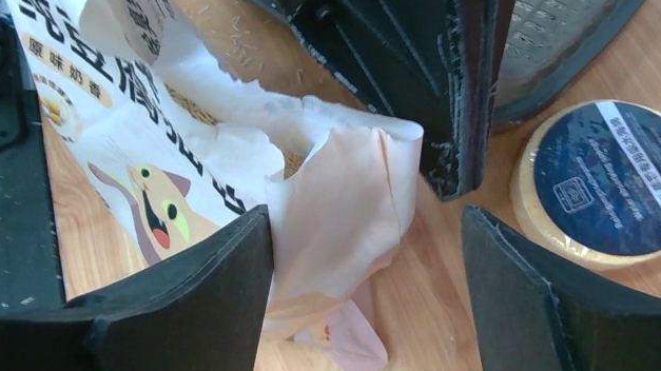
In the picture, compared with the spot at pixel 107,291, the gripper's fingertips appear higher.
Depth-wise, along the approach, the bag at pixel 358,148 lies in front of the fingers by 0.009 m.
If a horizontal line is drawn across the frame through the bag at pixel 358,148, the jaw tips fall below it.
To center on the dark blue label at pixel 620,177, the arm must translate right.
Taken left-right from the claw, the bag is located 0.003 m to the right.
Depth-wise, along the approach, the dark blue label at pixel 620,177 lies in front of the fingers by 0.083 m.
